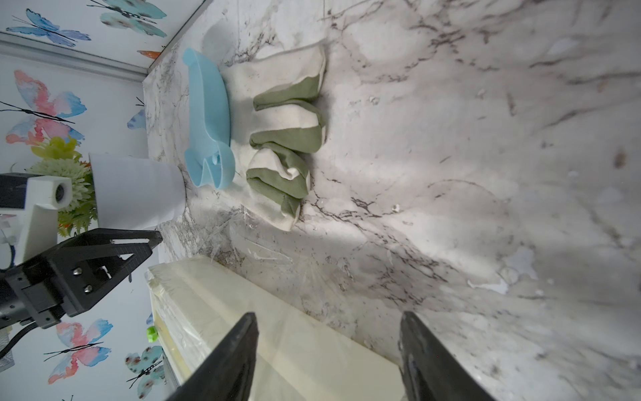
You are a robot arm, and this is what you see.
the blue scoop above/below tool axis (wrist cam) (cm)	5.3 up
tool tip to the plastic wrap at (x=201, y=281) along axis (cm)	13.3
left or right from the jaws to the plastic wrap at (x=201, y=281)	left
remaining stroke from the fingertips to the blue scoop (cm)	16.6
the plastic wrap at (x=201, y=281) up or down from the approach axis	down
